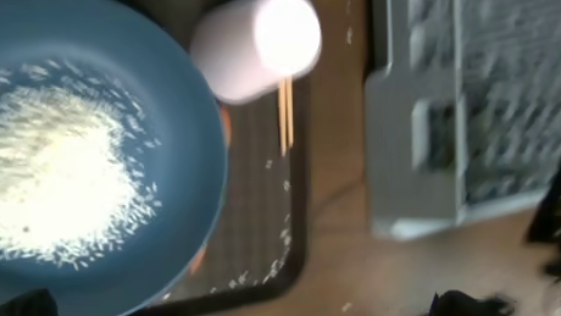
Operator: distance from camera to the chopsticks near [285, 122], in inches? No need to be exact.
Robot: 14 inches
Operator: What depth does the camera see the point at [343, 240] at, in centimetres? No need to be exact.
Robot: 41 centimetres
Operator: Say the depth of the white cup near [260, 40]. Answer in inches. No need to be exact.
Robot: 10 inches
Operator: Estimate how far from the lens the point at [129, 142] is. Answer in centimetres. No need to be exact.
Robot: 28 centimetres
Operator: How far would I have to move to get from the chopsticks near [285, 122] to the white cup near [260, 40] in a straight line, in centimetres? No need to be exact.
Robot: 12 centimetres
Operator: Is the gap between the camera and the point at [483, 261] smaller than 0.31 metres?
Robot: no
